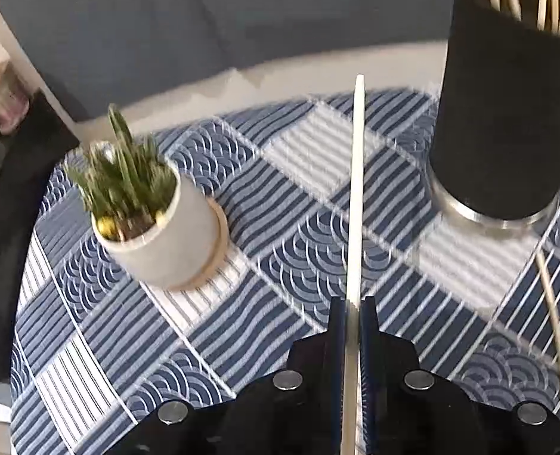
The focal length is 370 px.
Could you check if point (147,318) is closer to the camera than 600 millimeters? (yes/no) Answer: Yes.
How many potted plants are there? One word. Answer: One
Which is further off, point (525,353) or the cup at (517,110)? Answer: point (525,353)
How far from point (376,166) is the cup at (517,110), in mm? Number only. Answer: 142
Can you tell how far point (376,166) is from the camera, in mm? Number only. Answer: 282
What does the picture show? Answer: A black gripper with a thin, pale stick between its fingers is above a blue and white patterned cloth, with a small potted succulent on the left and a black cylindrical container on the right.
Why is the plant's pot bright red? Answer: The plant's pot isn't red; it is a whitish-grey colour.
